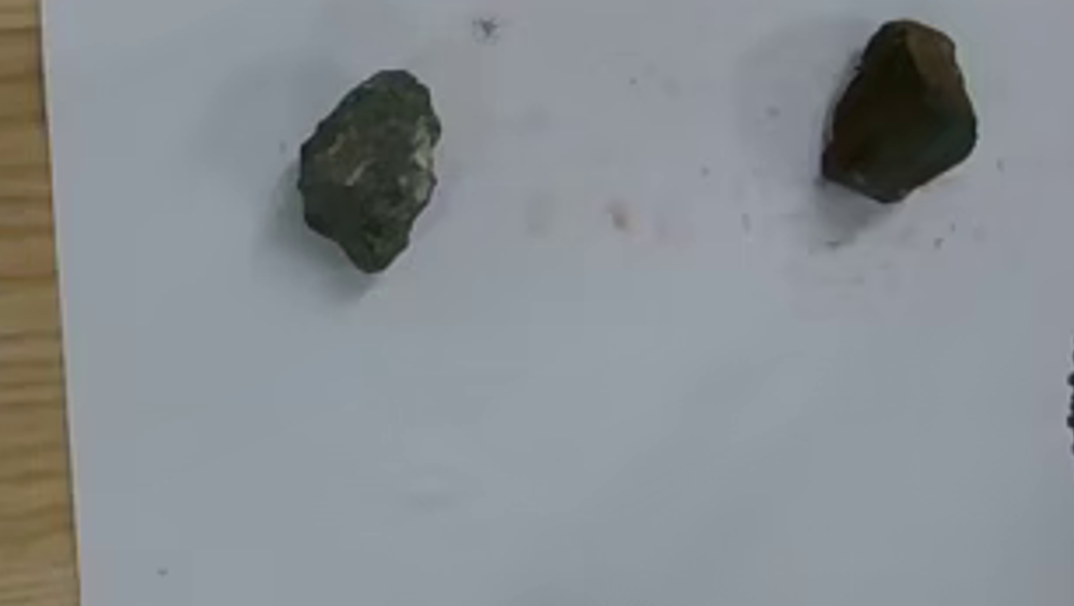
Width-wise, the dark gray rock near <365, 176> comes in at 1.0 in.
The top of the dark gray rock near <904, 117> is 0.8 in above the table.
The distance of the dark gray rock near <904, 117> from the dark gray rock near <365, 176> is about 3.4 in.
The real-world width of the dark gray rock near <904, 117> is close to 0.8 in.
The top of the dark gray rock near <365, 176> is 0.8 in above the table.
